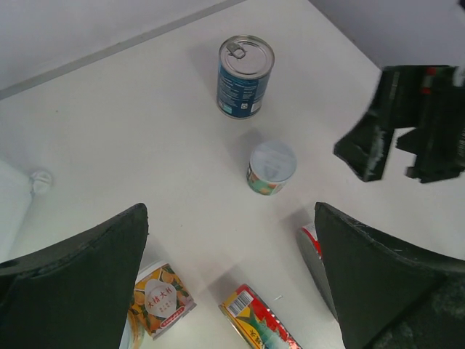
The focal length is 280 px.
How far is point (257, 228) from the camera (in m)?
0.439
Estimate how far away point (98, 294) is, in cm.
9.5
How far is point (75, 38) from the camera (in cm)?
51.3
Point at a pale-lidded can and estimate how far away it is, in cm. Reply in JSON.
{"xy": [273, 160], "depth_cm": 40.9}
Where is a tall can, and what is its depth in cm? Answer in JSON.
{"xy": [245, 56], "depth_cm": 43.0}
